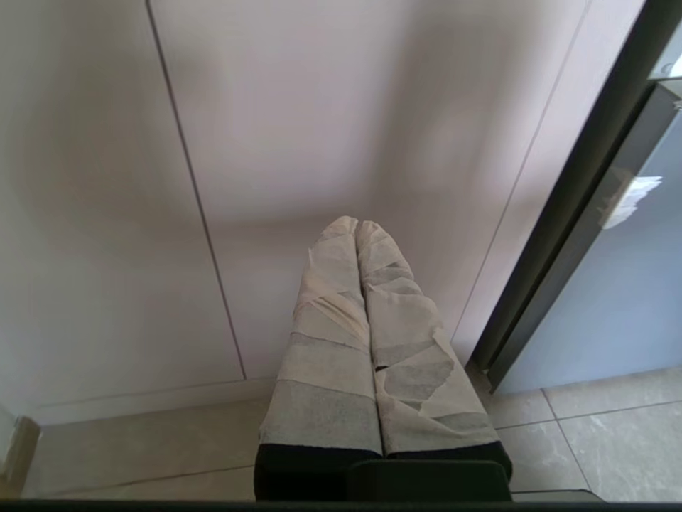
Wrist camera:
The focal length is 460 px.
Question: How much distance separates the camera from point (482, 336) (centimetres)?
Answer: Around 112.7 cm.

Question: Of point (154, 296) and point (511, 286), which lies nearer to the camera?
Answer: Closer: point (154, 296)

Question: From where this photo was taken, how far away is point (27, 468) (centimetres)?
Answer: 101.4 cm from the camera.

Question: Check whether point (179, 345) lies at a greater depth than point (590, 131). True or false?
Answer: true

